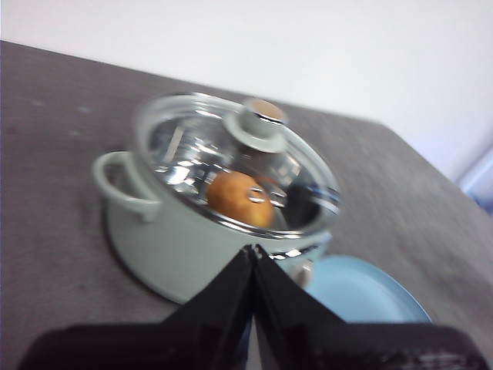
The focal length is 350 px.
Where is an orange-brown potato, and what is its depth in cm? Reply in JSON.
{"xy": [239, 200], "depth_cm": 37.4}
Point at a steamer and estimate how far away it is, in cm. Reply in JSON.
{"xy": [192, 232], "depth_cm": 29.3}
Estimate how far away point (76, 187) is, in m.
0.437
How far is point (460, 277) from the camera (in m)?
0.622
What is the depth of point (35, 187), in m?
0.412
